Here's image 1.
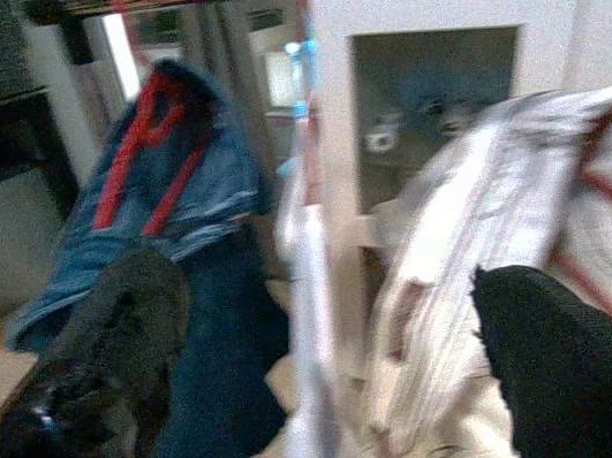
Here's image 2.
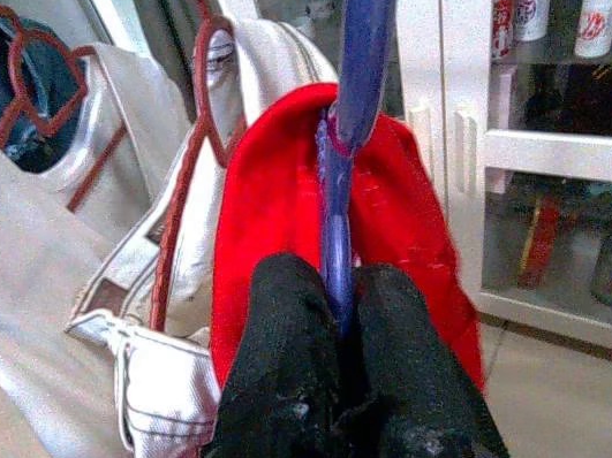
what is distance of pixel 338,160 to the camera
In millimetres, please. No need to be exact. Along the camera's viewing axis, pixel 338,160 is 81 mm out.
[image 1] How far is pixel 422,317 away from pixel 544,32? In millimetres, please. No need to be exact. A straight line from pixel 422,317 to pixel 544,32 would be 479 mm long.
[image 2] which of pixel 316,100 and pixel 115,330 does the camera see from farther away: Between pixel 316,100 and pixel 115,330, the one lying at greater depth is pixel 115,330.
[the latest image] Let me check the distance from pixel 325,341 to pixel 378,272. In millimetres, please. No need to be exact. The distance of pixel 325,341 from pixel 378,272 is about 23 mm.
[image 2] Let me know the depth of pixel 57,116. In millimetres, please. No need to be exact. Pixel 57,116 sits 367 mm from the camera.
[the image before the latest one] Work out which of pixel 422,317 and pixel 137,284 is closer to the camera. Of pixel 422,317 and pixel 137,284, the one in front from the camera's view is pixel 137,284.
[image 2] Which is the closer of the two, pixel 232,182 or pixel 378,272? In the comparison between pixel 232,182 and pixel 378,272, the closer to the camera is pixel 378,272.
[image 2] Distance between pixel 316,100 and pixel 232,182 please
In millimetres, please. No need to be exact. The distance from pixel 316,100 to pixel 232,182 is 35 mm.
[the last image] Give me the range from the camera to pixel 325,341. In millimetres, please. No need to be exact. The range from the camera to pixel 325,341 is 68 mm.
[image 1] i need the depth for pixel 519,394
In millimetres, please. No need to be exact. The picture puts pixel 519,394 at a depth of 83 mm.
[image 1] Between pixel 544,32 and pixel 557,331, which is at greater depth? From the camera's viewpoint, the farther of pixel 544,32 and pixel 557,331 is pixel 544,32.
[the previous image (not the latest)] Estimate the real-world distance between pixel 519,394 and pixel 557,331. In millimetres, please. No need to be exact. From pixel 519,394 to pixel 557,331 it is 15 mm.
